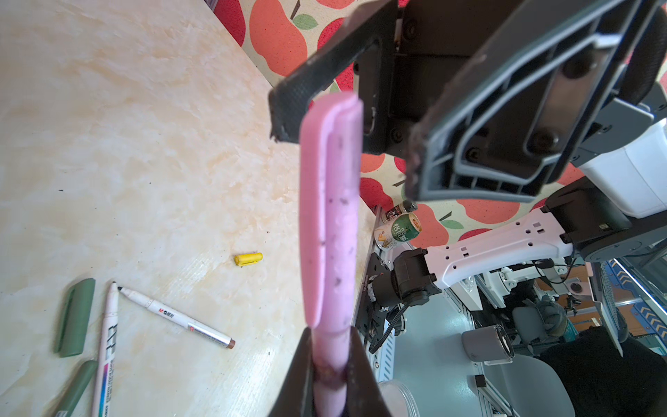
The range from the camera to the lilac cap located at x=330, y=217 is 5.3 centimetres.
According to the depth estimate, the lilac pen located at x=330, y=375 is 7.1 centimetres from the camera.
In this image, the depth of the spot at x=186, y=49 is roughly 45.4 centimetres.
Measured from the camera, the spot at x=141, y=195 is 28.6 centimetres away.
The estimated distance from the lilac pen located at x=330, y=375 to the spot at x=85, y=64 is 45.7 centimetres.
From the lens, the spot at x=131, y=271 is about 24.7 centimetres away.
